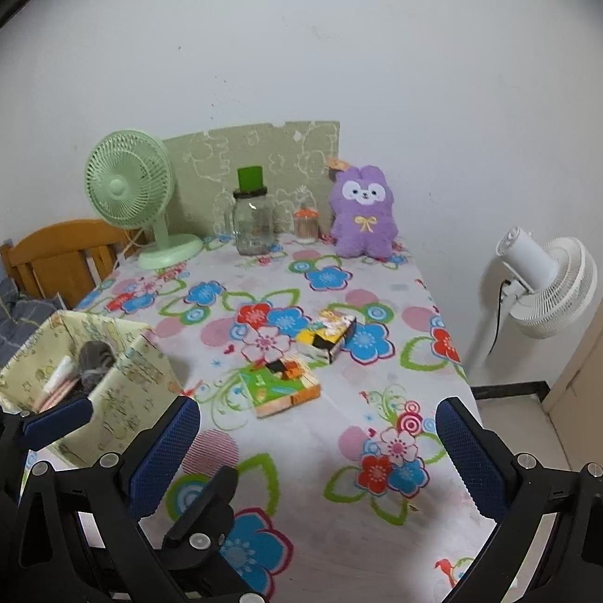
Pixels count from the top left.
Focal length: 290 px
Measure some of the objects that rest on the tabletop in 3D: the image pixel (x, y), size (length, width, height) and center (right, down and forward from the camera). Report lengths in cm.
green snack box: [272, 388], [6.9, 5.2, 2.7], [-2.3, 9.1, 28.9] cm

